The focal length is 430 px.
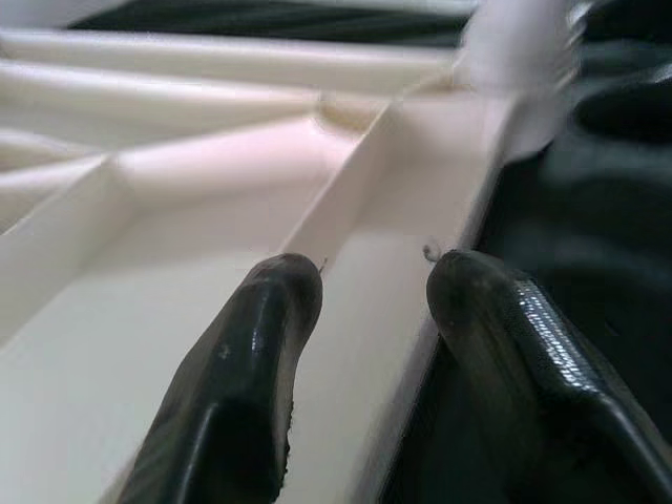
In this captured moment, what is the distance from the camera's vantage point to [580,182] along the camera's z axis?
0.227m

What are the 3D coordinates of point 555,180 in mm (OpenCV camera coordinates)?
(118, -39, 231)

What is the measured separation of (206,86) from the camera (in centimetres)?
27.7

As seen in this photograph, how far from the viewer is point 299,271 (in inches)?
3.38

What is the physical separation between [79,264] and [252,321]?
19.6 cm

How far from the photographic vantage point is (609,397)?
5.7 cm

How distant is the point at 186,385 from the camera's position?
6.1 cm

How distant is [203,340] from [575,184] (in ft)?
0.726

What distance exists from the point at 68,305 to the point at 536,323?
8.41 inches

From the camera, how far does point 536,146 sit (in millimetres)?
240

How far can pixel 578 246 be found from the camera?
19.7 cm

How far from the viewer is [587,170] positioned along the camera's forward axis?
232 millimetres

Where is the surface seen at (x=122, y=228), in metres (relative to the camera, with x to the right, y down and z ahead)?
(-0.121, -0.013, 0.238)

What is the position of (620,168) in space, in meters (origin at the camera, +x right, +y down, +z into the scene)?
(0.153, -0.045, 0.229)

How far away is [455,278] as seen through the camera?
0.276 feet

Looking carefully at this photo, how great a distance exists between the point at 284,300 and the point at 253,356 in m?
0.016
